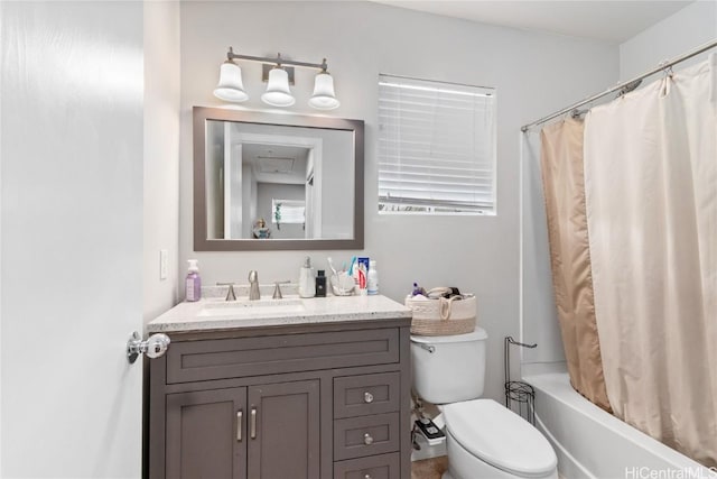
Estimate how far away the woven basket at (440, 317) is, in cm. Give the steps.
Endpoints: (404, 304), (476, 301)
Physical span ≈ 35.5 cm
Span in the image = √((476 - 404)² + (304 - 301)²) = 72 px
Focal length ≈ 340 px
Distance from the camera = focal length · physical span / span in the image = 340 · 35.5 / 72 = 167.6 cm
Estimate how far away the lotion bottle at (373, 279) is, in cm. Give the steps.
Endpoints: (372, 259), (372, 294)
Physical span ≈ 18.7 cm
Span in the image = 294 - 259 = 35 px
Distance from the camera = focal length · physical span / span in the image = 340 · 18.7 / 35 = 181.7 cm
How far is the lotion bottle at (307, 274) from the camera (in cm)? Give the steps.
Endpoints: (306, 256), (306, 298)
Physical span ≈ 21.4 cm
Span in the image = 298 - 256 = 42 px
Distance from the camera = focal length · physical span / span in the image = 340 · 21.4 / 42 = 173.2 cm
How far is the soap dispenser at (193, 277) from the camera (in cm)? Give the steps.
Endpoints: (193, 259), (193, 301)
Physical span ≈ 20.4 cm
Span in the image = 301 - 259 = 42 px
Distance from the camera = focal length · physical span / span in the image = 340 · 20.4 / 42 = 165.1 cm
